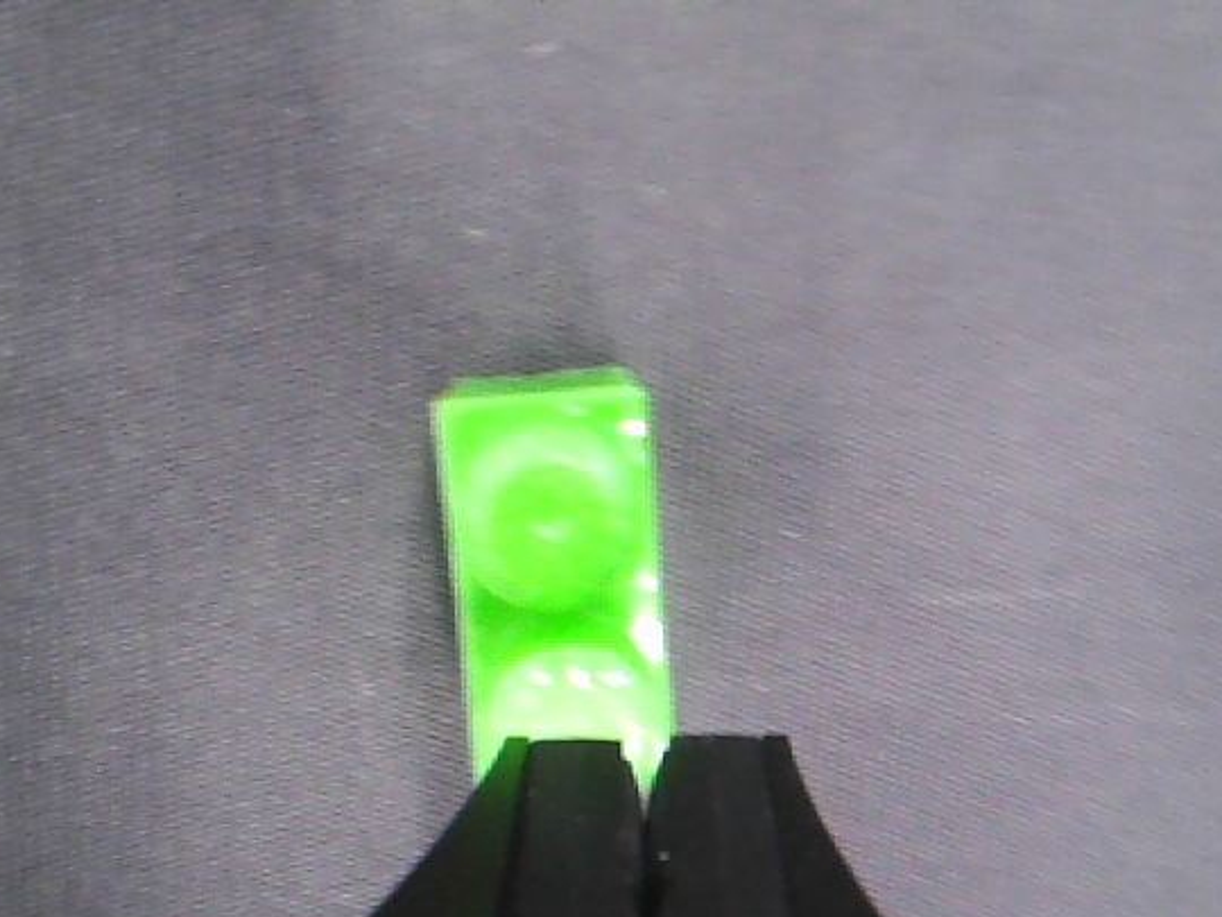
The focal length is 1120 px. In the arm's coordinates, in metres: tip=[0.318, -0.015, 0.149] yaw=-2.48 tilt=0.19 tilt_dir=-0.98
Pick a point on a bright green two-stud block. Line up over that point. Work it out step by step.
Bright green two-stud block: at (551, 546)
Where the gripper would land: (606, 573)
Offset right in the picture ≈ -0.010 m
Offset up in the picture ≈ 0.014 m
Picture right, in the arm's axes = (cos(yaw), sin(yaw)) = (cos(-2.48), sin(-2.48)) = (-0.789, -0.614)
Picture up, in the arm's axes = (-sin(yaw), cos(yaw)) = (0.614, -0.789)
Move = offset right × picture right + offset up × picture up = -0.010 × (-0.789, -0.614) + 0.014 × (0.614, -0.789) = (0.016, -0.005) m
New position = tip + move = (0.318, -0.015) + (0.016, -0.005) = (0.334, -0.020) m
Distance to move = √(0.016² + (-0.005)²) = 0.017 m
Lined up before moving (within 0.02 m)? 0.017 < 0.02, so yes
